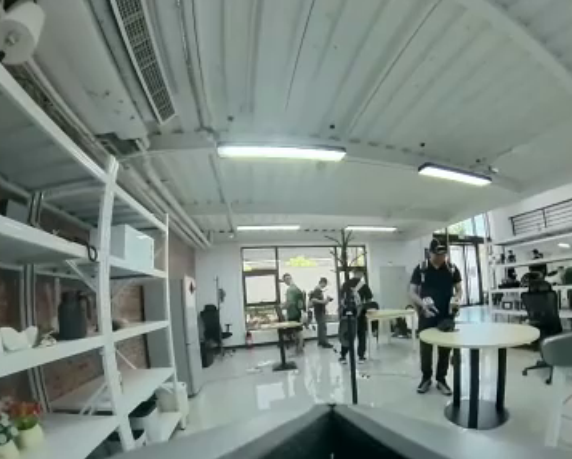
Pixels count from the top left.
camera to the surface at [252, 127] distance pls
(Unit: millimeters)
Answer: 2478 mm
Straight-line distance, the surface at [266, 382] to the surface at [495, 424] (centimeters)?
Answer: 260.2 cm
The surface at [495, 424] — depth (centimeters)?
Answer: 94.1 cm
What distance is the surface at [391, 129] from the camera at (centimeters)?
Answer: 242.1 cm
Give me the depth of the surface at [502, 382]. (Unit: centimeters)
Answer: 115.7 cm
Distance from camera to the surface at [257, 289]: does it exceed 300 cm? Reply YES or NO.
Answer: YES
